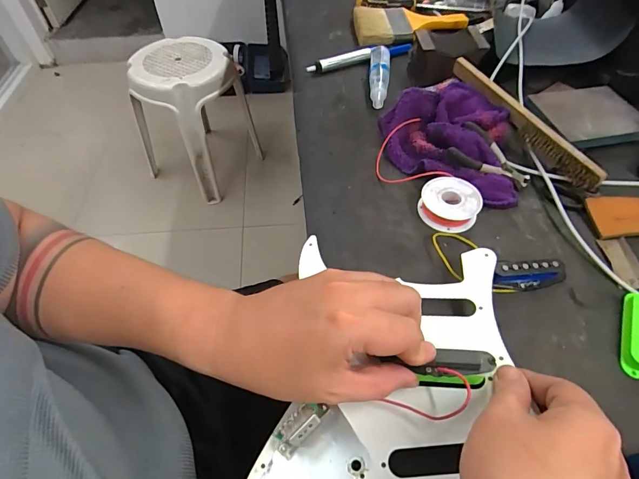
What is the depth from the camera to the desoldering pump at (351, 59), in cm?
61.1
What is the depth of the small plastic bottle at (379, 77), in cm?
57.2
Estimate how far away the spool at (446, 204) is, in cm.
41.7
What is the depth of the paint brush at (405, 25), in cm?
67.5
